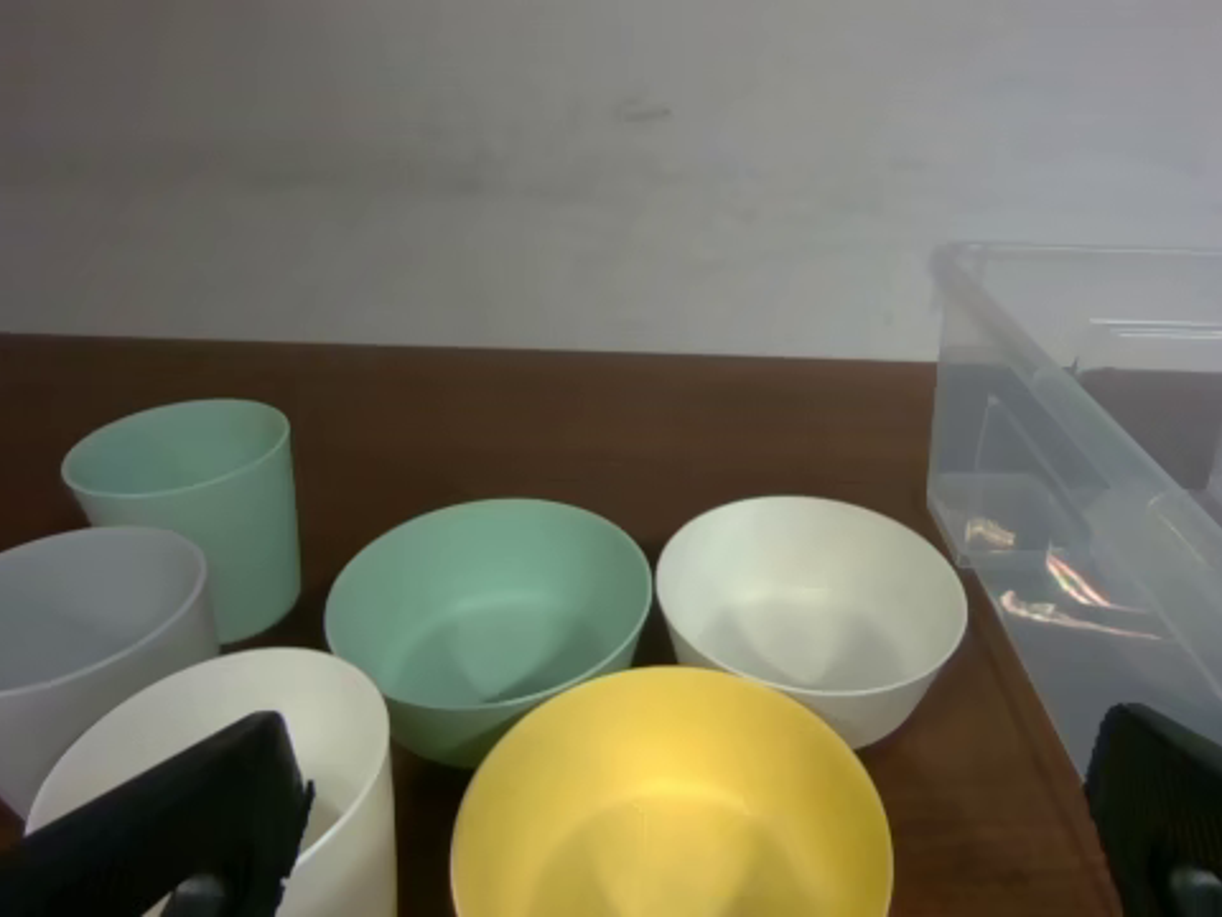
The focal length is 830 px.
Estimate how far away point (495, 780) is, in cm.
24.3
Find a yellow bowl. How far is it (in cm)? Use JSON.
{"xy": [670, 801], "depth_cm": 28.3}
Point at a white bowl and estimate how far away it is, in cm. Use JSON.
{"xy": [813, 599], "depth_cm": 37.9}
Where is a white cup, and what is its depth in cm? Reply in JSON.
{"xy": [67, 622], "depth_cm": 27.5}
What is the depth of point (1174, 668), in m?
0.23
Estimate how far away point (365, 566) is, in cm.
32.4
